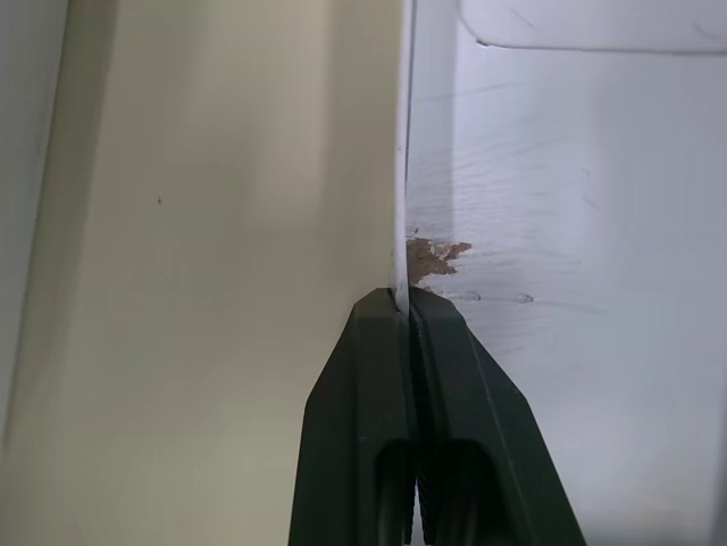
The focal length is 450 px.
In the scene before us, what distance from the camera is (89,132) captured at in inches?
4.67

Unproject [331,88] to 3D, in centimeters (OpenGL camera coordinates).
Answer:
(-0.7, 4.7, -11.4)

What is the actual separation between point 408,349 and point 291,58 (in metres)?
0.083

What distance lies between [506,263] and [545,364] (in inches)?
1.00

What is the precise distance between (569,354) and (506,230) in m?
0.033

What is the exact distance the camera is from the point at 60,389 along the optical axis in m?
0.113

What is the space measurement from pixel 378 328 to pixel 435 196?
0.145 feet

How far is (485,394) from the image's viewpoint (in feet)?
0.211

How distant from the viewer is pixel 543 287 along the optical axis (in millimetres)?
106

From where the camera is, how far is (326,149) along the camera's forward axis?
0.111 meters

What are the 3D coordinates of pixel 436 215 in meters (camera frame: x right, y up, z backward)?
(0.019, 0.013, -0.105)

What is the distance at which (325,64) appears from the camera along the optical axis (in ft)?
0.374

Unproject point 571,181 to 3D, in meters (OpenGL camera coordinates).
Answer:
(0.051, 0.021, -0.105)

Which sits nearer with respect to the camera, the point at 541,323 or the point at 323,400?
the point at 323,400

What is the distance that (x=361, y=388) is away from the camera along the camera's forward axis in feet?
0.208

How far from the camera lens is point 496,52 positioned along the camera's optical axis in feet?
0.345

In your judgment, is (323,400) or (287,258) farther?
(287,258)

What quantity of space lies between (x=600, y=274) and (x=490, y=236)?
0.090 feet

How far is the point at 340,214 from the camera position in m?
0.109

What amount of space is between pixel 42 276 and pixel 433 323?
0.105 metres

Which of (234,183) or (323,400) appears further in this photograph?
(234,183)
